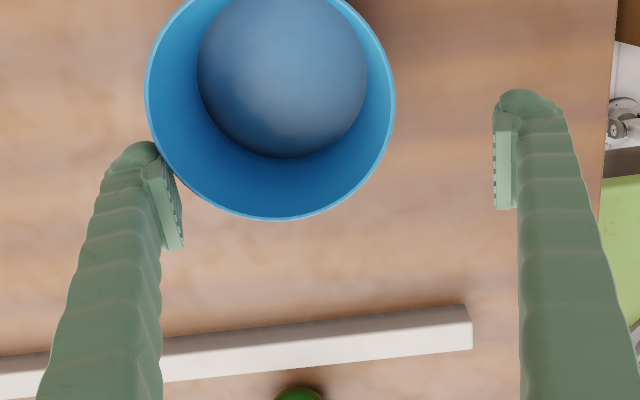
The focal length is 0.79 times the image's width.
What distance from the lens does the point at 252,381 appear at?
35.6 centimetres

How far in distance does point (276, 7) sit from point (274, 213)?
10.0 cm

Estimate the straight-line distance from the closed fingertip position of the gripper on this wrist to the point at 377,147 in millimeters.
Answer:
26

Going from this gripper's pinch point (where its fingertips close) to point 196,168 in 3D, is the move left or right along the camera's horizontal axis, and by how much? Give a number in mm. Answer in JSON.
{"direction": "left", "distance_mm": 60}

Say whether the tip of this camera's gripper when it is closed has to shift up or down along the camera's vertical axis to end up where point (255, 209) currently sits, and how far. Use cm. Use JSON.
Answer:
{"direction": "down", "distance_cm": 2.3}

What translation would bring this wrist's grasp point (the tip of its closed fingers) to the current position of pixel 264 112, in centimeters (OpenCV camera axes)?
(-3.4, -2.6, 3.4)

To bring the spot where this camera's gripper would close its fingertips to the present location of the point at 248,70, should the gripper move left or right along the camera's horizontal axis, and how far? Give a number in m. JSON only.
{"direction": "left", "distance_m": 0.041}

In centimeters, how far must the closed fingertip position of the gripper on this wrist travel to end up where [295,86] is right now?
5.1

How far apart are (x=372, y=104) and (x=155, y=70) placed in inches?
3.87

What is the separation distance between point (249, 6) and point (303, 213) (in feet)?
0.34

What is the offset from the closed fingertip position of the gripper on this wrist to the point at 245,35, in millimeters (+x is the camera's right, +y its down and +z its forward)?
(-41, -61, 18)

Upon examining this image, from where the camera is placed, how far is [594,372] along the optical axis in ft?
0.27

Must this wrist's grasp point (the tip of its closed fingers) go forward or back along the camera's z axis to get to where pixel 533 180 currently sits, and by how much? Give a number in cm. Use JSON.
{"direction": "back", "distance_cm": 8.4}

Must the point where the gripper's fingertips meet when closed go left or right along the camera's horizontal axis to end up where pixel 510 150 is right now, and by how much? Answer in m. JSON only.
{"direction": "right", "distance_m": 0.065}

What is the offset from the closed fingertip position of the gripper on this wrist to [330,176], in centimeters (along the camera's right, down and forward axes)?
(0.0, 0.8, 1.1)

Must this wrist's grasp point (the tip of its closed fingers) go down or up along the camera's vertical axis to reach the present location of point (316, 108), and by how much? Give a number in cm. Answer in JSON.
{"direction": "up", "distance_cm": 2.8}

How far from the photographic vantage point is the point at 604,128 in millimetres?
278

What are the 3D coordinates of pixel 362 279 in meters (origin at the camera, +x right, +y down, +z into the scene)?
(0.027, 0.050, 0.320)

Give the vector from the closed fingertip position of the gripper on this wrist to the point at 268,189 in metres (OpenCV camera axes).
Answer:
(-0.030, 0.014, 0.014)

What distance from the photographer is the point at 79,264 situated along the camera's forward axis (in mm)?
143
